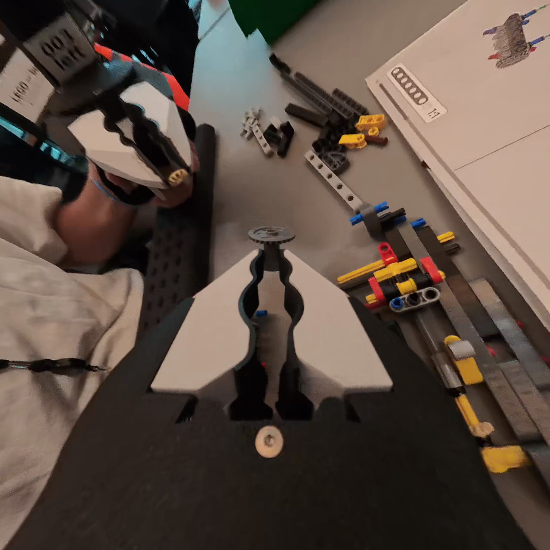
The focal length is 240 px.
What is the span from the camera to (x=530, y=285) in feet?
0.340

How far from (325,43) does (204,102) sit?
0.226m

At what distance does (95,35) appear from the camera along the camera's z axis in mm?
2217

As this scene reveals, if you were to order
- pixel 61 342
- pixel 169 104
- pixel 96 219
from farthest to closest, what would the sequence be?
1. pixel 96 219
2. pixel 61 342
3. pixel 169 104

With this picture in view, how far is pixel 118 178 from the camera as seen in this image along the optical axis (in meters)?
0.198

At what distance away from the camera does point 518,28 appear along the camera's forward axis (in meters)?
0.156

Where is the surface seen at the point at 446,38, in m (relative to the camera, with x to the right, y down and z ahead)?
(0.130, -0.180, 0.184)

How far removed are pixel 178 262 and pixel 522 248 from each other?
0.887ft

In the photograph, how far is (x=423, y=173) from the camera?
0.546ft

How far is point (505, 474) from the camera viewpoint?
10.5 cm

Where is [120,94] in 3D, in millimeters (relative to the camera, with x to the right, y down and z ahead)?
(-118, -138, 183)

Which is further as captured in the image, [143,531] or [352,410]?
[352,410]

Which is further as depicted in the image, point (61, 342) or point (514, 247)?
point (61, 342)

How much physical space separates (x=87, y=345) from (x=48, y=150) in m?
2.299

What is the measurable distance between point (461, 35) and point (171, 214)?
12.53 inches

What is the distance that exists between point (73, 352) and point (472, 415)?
0.382 meters

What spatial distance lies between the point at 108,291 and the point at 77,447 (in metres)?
0.387

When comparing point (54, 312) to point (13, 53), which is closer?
point (54, 312)

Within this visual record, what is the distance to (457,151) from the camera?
0.150m

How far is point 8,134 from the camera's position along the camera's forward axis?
4.765 feet

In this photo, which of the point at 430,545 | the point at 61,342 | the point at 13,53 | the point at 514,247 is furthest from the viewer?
the point at 13,53

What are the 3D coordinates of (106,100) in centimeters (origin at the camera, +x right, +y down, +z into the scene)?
(-12.7, -13.2, 18.0)

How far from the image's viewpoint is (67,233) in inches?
14.45
